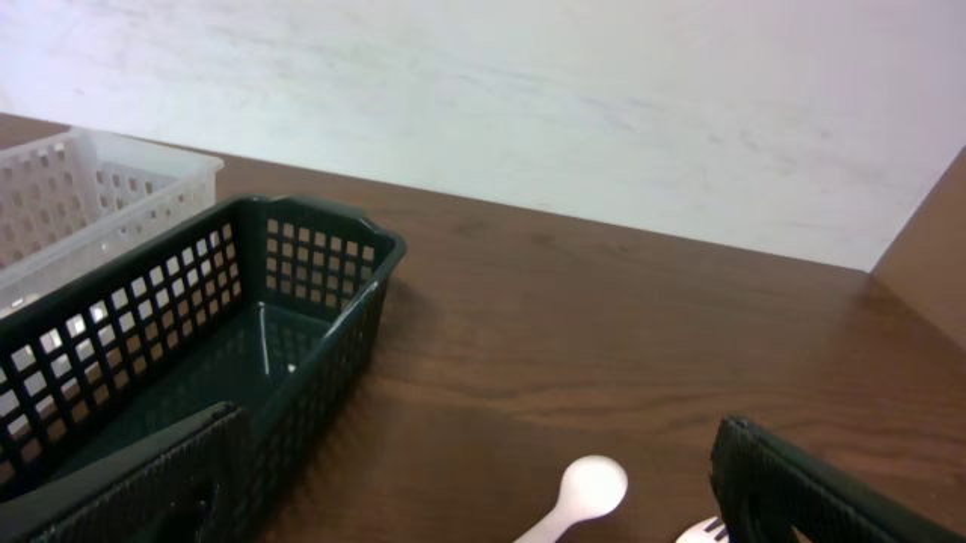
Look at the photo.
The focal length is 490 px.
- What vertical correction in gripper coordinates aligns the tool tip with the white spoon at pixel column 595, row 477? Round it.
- It's 16 cm down.
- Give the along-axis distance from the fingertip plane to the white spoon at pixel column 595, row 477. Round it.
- Estimated 14 cm.
